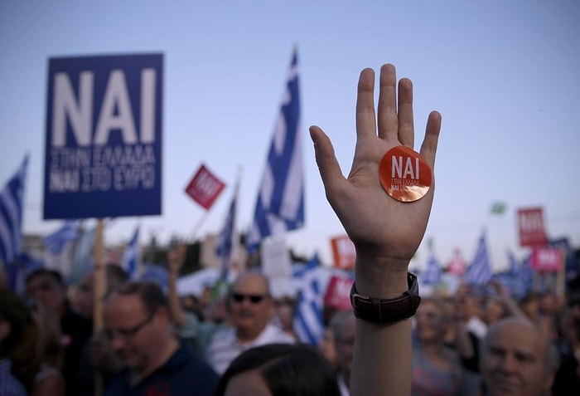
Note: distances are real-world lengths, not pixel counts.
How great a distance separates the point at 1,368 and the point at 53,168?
1.70 m

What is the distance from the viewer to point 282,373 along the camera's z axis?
1.68m

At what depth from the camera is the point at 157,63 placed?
3949 millimetres

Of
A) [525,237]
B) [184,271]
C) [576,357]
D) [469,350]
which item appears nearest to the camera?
[576,357]

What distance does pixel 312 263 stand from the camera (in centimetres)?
1106

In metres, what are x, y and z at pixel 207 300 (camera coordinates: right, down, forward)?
(-1.81, 2.24, 11.87)

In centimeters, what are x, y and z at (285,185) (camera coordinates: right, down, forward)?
(-5, -14, 611)

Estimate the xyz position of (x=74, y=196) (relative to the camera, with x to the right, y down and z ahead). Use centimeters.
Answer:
(-150, -1, 376)

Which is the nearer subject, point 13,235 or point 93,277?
point 93,277

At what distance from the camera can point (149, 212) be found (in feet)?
12.2

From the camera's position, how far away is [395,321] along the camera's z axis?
1203 millimetres

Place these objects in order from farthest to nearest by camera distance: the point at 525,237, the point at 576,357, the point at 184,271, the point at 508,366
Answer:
1. the point at 184,271
2. the point at 525,237
3. the point at 576,357
4. the point at 508,366

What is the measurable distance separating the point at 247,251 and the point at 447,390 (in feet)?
12.0

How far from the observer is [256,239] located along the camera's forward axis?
6383 millimetres

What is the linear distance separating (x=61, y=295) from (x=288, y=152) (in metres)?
2.82

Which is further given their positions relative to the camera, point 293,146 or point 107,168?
point 293,146

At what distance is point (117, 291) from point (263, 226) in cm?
339

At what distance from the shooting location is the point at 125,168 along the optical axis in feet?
12.4

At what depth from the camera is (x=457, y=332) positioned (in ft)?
15.8

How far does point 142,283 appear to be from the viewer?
2.98 metres

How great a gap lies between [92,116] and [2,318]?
177cm

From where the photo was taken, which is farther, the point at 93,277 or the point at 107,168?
the point at 93,277

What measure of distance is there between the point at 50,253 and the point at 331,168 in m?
15.9
